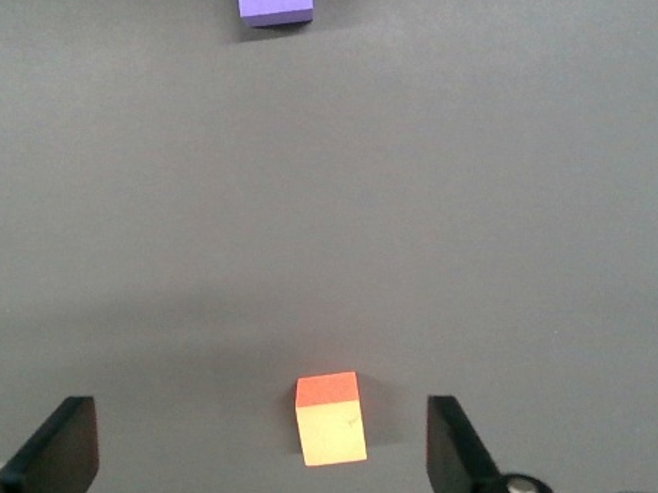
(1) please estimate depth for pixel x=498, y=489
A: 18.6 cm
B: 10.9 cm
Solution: B
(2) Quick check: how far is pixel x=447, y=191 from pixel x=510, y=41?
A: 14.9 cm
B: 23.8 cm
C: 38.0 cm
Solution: A
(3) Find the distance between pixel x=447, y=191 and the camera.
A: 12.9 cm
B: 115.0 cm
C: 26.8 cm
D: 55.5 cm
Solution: D
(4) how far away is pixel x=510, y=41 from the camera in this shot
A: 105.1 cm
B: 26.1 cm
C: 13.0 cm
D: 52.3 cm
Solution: D
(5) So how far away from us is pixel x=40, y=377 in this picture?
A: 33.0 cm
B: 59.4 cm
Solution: B
